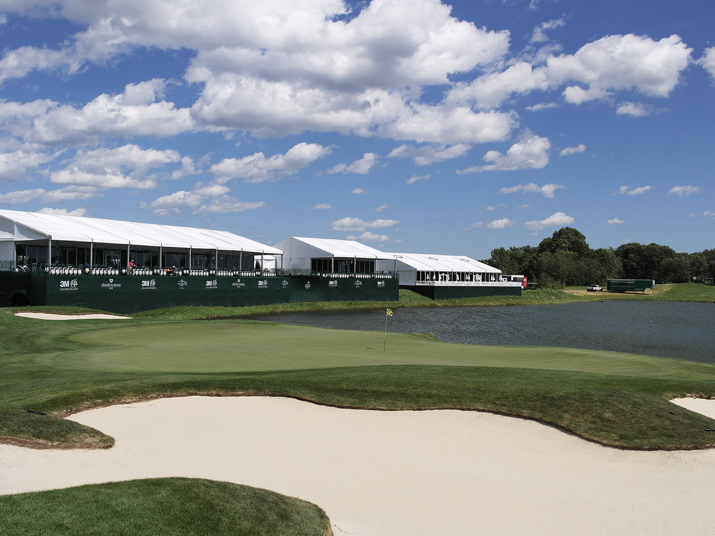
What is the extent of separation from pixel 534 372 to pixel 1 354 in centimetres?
1716

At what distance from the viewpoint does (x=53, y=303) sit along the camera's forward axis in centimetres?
3467

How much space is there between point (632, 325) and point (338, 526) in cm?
4460

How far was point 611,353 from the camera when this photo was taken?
2124 centimetres

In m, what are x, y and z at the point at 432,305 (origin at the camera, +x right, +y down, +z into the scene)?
(9.56, 4.77, 69.26)

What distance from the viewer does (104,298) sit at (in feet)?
125

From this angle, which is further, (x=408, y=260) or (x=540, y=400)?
(x=408, y=260)

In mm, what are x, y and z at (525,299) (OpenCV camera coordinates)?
(24514, 4688, 79807)

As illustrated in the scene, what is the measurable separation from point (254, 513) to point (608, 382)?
386 inches

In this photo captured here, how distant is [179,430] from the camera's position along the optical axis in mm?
9812

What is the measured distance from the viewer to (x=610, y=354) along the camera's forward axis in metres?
20.8

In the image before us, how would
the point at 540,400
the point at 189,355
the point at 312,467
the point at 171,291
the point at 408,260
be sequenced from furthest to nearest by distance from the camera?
1. the point at 408,260
2. the point at 171,291
3. the point at 189,355
4. the point at 540,400
5. the point at 312,467

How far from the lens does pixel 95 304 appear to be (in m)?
37.6

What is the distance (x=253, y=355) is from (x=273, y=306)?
3419cm

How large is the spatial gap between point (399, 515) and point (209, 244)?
45.9 metres

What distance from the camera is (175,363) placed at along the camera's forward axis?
1637 cm

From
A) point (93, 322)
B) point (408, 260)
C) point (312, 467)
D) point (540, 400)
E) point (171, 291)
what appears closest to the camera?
point (312, 467)

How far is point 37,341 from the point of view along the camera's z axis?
20.1 meters

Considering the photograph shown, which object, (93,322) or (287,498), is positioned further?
(93,322)

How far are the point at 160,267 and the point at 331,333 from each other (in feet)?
81.9

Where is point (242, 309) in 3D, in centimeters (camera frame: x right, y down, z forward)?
(-1028, 371, 4842)

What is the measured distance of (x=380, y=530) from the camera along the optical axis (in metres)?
6.60

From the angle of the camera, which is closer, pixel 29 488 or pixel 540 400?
pixel 29 488
